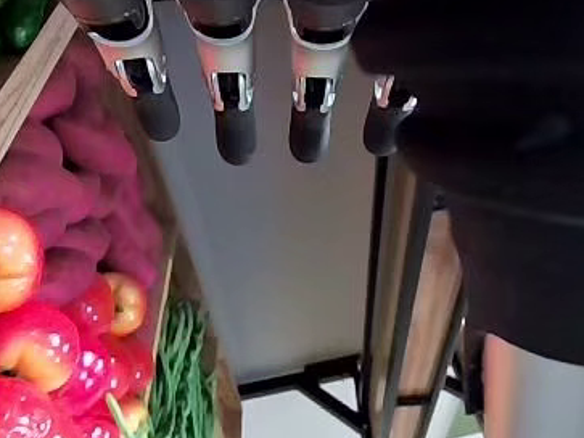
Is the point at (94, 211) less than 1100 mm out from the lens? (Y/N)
Y
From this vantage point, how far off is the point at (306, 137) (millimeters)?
188 mm
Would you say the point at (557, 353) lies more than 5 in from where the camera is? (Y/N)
N
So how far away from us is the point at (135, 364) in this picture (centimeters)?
52.3 cm
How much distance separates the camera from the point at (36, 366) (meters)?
0.347 m
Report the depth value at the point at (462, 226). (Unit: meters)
0.076 m
